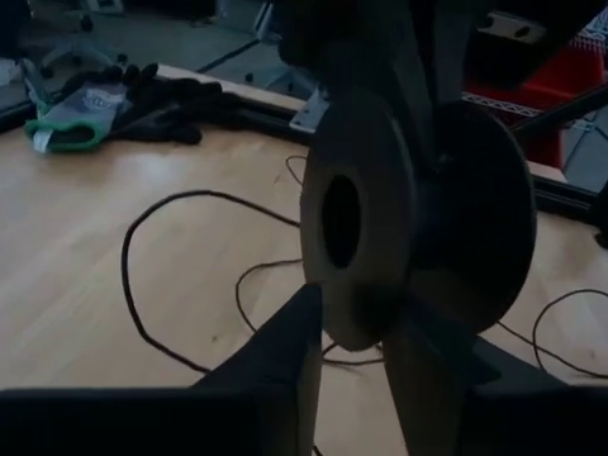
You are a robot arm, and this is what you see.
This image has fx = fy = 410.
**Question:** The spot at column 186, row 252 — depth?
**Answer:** 359 mm

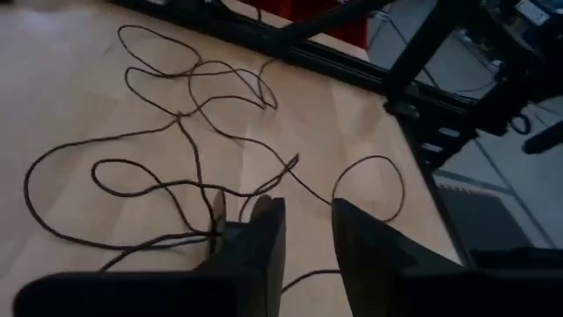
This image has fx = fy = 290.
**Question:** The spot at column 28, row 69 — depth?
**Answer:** 272 mm

